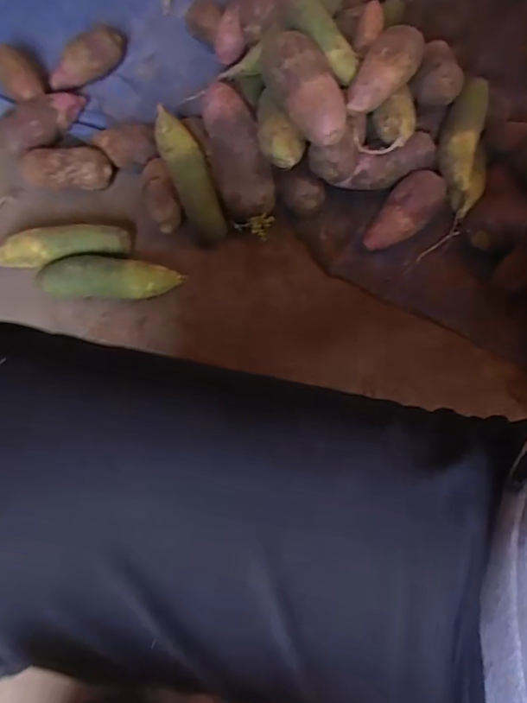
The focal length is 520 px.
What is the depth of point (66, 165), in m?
0.79
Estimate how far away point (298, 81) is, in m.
0.66
